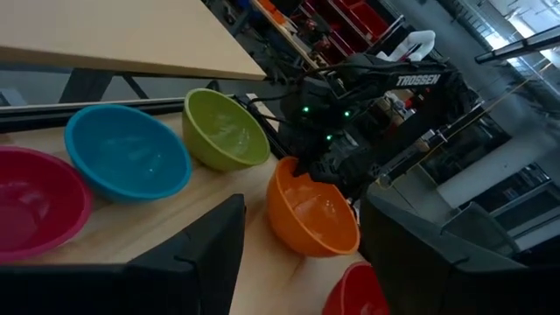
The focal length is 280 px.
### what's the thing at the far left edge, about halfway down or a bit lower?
a pink bowl

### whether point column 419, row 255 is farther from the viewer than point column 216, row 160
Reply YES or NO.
NO

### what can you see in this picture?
colourful bowls, a robot arm, gripper fingers, wooden tabletops

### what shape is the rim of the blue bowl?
it's round, looking like an oval from this angle.

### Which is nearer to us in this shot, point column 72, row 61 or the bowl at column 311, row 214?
point column 72, row 61

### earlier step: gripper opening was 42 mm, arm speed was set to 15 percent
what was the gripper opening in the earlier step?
42 mm

